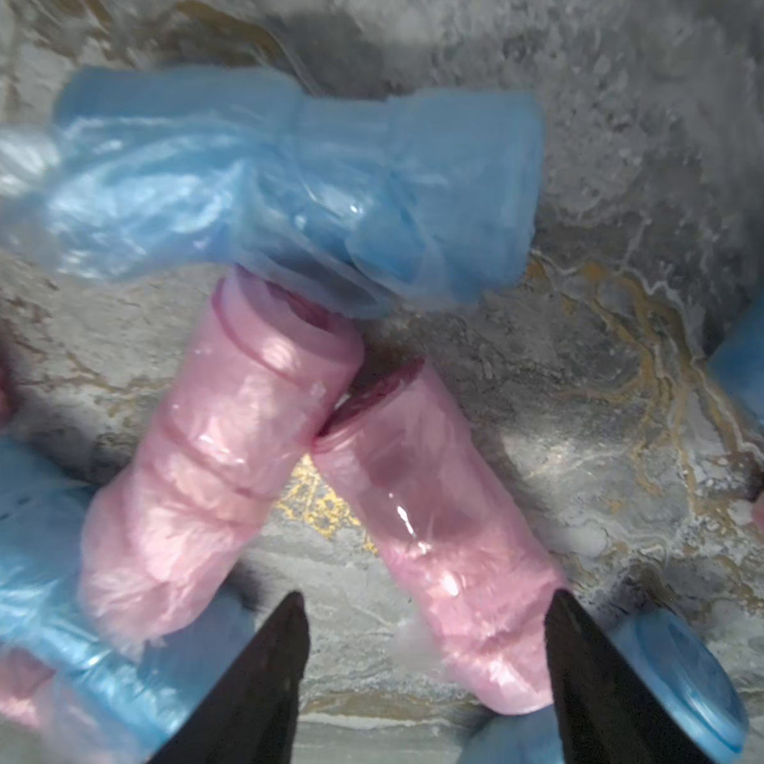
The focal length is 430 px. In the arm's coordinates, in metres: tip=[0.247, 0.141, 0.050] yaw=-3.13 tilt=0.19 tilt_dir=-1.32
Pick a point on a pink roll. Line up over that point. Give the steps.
Pink roll: pixel (396, 457)
Where the gripper would land: (436, 559)
Offset right in the image: about -0.010 m
Offset up in the image: about 0.028 m
Image right, in the arm's axes = (cos(yaw), sin(yaw)) = (cos(-3.13), sin(-3.13)) = (-1.000, -0.012)
Image up, in the arm's axes = (-sin(yaw), cos(yaw)) = (0.012, -1.000)
Move = offset right * image right + offset up * image up = -0.010 * (-1.000, -0.012) + 0.028 * (0.012, -1.000) = (0.010, -0.028) m
New position = tip + move = (0.247, 0.141) + (0.010, -0.028) = (0.257, 0.113) m
Distance to move = sqrt(0.010^2 + (-0.028)^2) = 0.030 m
Lined up to begin with (within 0.02 m)? 0.030 >= 0.02, so no
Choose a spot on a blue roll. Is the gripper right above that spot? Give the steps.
Blue roll: pixel (375, 202)
Where the gripper would land: (436, 559)
Offset right in the image: about -0.012 m
Offset up in the image: about 0.082 m
Image right, in the arm's axes = (cos(yaw), sin(yaw)) = (cos(-3.13), sin(-3.13)) = (-1.000, -0.012)
Image up, in the arm's axes = (-sin(yaw), cos(yaw)) = (0.012, -1.000)
Move = offset right * image right + offset up * image up = -0.012 * (-1.000, -0.012) + 0.082 * (0.012, -1.000) = (0.013, -0.082) m
New position = tip + move = (0.247, 0.141) + (0.013, -0.082) = (0.260, 0.059) m
Distance to move = sqrt(0.013^2 + (-0.082)^2) = 0.083 m
Lined up (within 0.02 m)? 0.083 >= 0.02, so no
